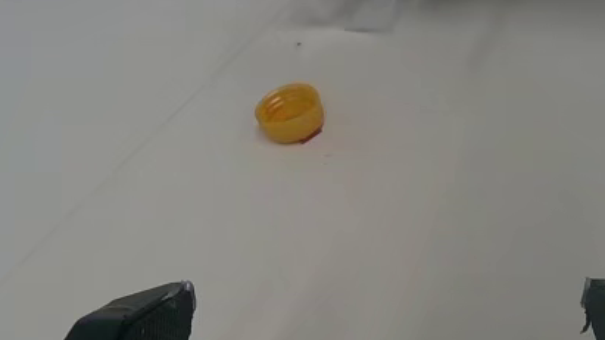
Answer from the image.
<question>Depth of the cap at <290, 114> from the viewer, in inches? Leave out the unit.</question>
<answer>11.2</answer>
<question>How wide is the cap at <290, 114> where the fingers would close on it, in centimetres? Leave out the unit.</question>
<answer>3.2</answer>
